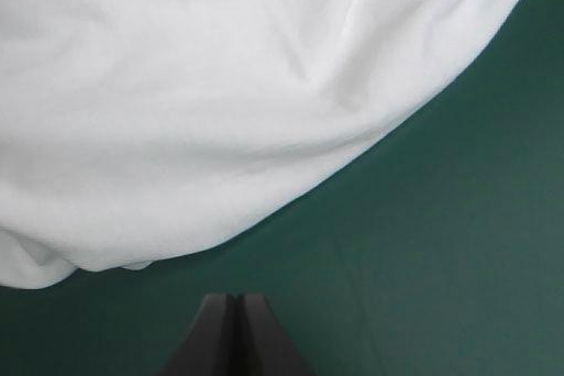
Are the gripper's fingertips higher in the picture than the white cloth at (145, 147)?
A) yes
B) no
B) no
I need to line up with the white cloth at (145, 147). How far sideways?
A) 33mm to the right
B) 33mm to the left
B) 33mm to the left
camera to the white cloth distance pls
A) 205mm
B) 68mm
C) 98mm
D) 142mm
A) 205mm
